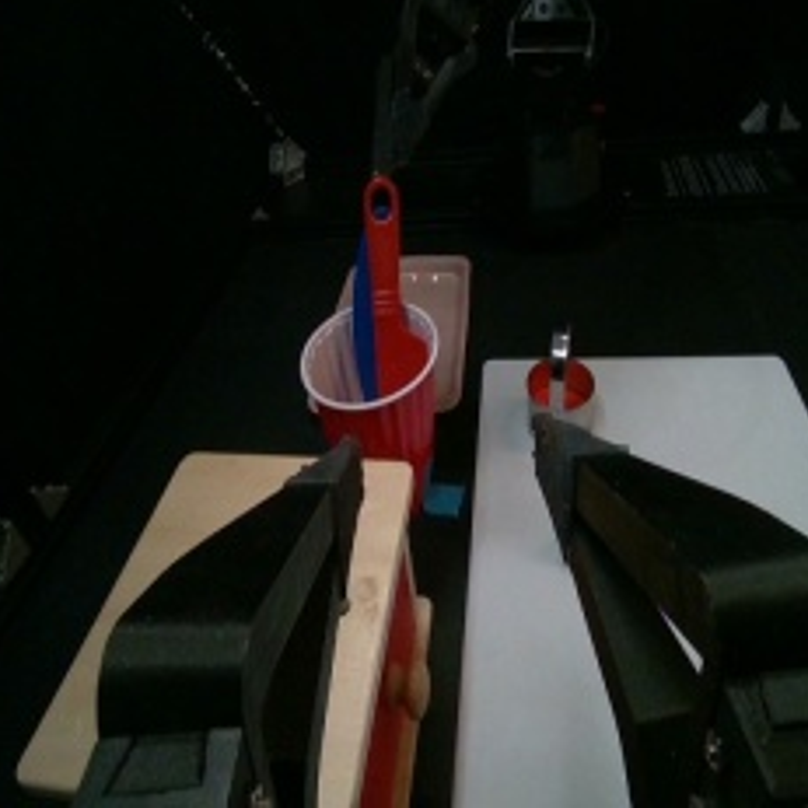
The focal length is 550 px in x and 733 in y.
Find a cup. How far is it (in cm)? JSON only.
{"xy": [400, 424], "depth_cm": 36.3}
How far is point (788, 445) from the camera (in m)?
0.42
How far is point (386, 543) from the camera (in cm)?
27.5
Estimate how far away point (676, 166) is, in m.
0.72
